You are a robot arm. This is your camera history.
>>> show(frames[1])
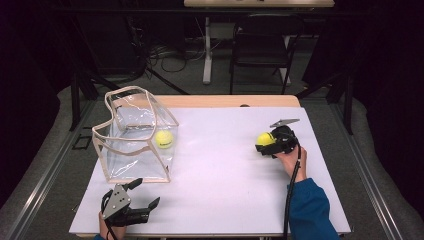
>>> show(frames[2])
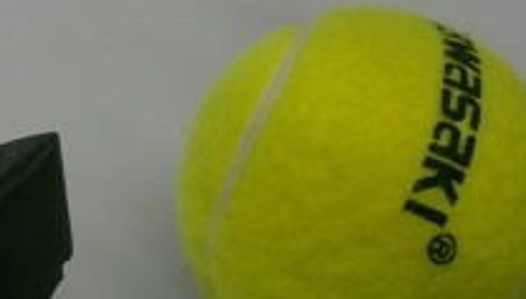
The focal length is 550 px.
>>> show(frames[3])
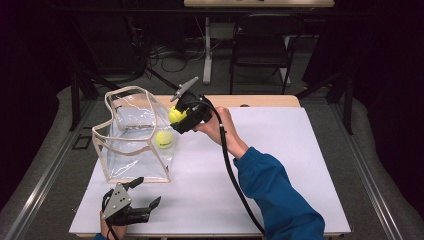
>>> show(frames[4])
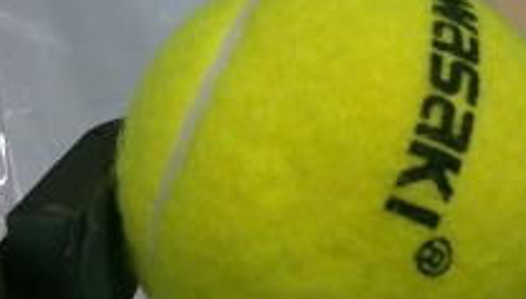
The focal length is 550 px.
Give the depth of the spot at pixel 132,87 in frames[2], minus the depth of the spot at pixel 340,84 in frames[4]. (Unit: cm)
9.2 centimeters
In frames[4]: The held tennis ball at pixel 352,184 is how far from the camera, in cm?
6.0 centimeters
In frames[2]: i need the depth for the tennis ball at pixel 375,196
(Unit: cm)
7.3 centimeters
